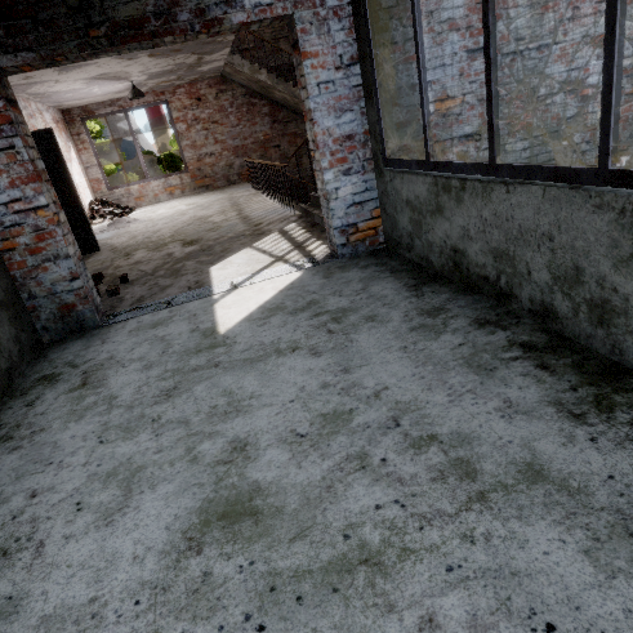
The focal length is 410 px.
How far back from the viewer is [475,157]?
13.9 ft

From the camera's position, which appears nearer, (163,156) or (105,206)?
(105,206)

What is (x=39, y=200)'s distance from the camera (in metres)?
3.27

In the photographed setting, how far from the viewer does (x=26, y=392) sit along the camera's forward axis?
2.92 m

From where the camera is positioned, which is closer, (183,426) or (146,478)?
(146,478)

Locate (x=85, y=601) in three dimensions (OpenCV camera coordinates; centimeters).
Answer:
(-80, 98, 146)

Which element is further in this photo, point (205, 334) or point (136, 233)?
point (136, 233)

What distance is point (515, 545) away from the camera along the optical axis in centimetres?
139

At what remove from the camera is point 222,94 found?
481 inches

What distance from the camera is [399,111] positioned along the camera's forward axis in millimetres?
3832

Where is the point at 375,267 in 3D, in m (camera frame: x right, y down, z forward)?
(0.54, -0.46, 3.82)

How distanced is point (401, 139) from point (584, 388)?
2.88 meters

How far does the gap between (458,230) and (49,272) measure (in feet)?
11.2

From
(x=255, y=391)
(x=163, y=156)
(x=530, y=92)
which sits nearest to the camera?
(x=255, y=391)

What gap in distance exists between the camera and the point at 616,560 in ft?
4.27

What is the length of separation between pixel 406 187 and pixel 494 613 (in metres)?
2.96

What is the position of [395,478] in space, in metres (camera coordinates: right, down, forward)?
(0.30, 0.63, 1.69)

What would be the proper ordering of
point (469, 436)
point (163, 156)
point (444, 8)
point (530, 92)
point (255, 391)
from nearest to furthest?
point (469, 436)
point (255, 391)
point (444, 8)
point (530, 92)
point (163, 156)

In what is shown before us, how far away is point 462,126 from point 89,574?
443 cm

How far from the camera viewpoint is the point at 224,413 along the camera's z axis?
227 centimetres

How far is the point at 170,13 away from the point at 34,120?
27.1 feet

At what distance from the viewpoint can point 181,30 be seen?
3.10 metres

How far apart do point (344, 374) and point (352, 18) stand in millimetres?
3094
